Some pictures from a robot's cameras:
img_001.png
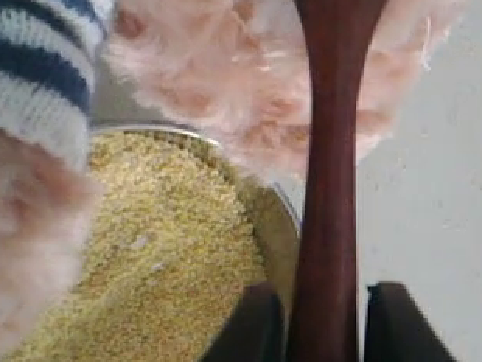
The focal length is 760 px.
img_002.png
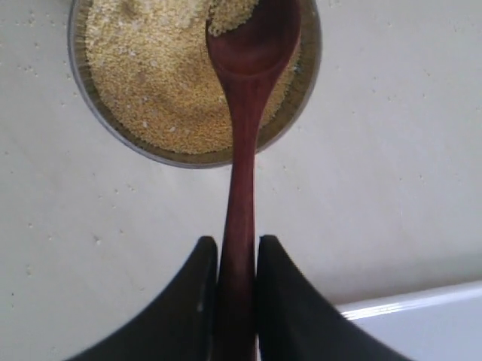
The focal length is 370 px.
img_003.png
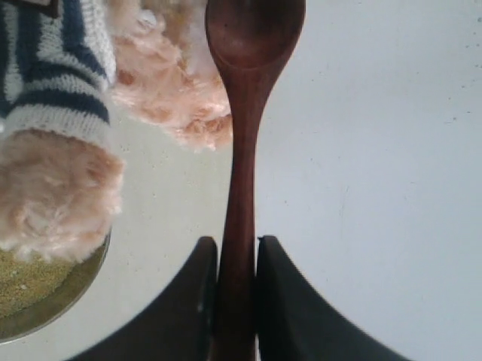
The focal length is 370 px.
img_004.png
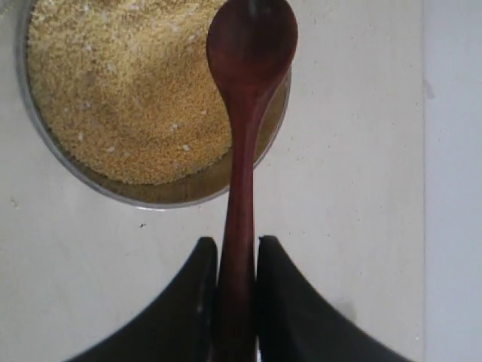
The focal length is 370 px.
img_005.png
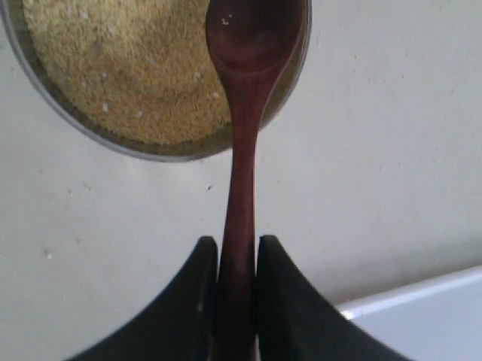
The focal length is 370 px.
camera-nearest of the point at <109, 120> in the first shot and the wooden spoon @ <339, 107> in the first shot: The wooden spoon @ <339, 107> in the first shot.
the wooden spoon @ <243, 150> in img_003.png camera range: 11.7 centimeters.
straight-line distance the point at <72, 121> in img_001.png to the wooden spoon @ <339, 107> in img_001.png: 7.5 centimeters.
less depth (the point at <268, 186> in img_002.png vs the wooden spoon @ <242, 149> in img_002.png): The wooden spoon @ <242, 149> in img_002.png.
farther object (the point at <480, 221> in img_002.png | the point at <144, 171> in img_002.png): The point at <480, 221> in img_002.png.
